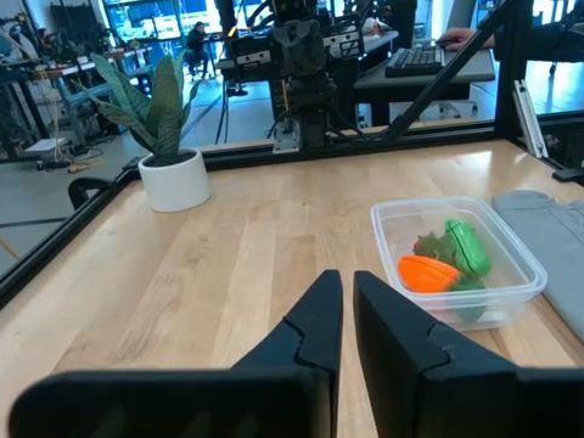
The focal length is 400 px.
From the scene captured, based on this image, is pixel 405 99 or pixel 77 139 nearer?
pixel 405 99

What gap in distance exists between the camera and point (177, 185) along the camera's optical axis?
607 mm

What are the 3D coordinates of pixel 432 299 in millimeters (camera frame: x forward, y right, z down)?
(290, 106, 61)

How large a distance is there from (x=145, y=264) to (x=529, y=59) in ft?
2.450

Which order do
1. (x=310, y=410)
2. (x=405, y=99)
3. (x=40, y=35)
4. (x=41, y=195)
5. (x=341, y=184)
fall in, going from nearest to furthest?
(x=310, y=410) → (x=341, y=184) → (x=405, y=99) → (x=41, y=195) → (x=40, y=35)

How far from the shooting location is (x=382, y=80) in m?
1.034

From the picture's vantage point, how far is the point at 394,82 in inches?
40.04

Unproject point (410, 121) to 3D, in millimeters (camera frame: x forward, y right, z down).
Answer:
(722, 221, -182)

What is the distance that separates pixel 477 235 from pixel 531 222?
0.083m

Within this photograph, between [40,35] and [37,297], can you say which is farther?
[40,35]

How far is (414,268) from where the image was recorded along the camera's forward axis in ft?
1.146

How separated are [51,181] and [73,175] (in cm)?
19.0

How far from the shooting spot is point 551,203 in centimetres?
45.0

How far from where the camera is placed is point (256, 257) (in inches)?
18.66

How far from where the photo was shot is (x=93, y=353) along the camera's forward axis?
1.198 ft

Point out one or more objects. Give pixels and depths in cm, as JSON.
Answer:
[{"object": "tupperware", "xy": [455, 260], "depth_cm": 36.8}]

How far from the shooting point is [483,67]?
0.960 m

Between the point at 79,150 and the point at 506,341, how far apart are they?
5.021 metres
